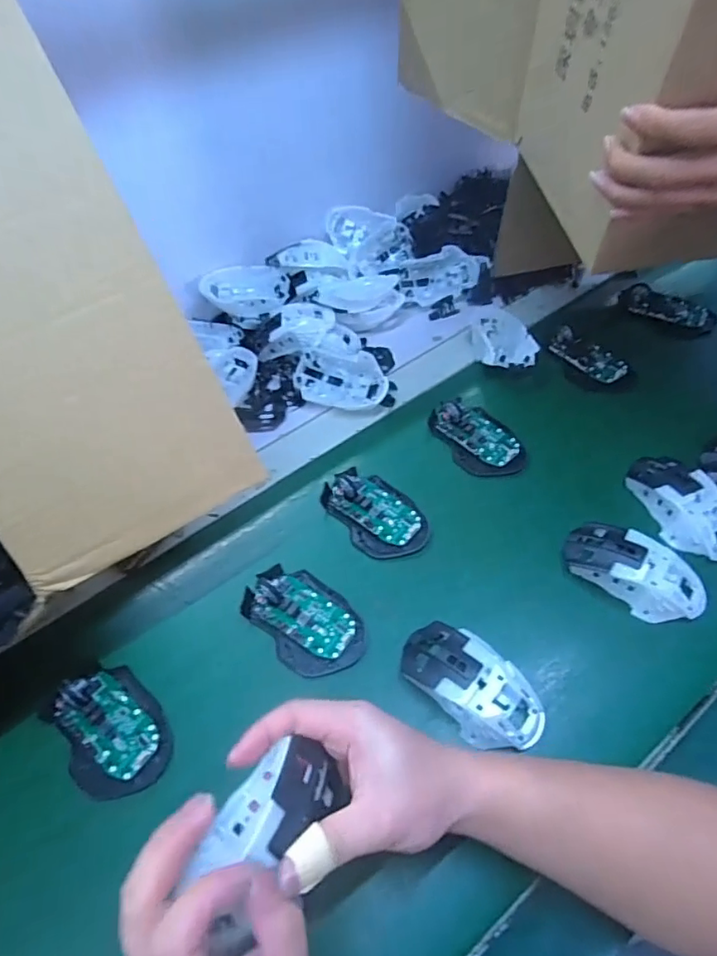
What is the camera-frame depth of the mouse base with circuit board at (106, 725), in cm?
42.9
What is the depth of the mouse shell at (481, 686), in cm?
42.5
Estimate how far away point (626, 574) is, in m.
0.45
